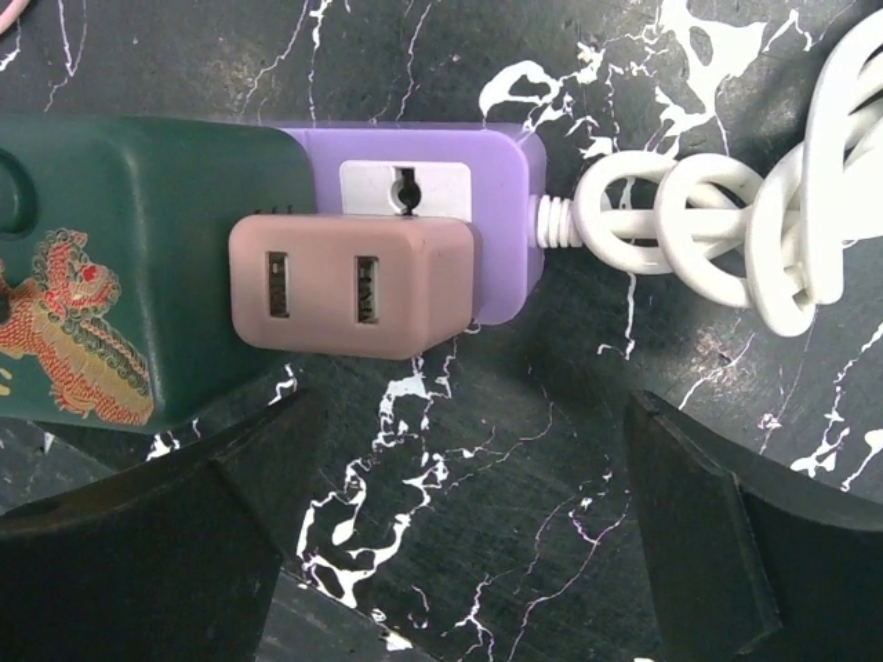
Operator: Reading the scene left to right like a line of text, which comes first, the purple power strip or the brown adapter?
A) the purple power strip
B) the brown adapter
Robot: B)
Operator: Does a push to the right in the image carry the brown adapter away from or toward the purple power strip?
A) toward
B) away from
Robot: A)
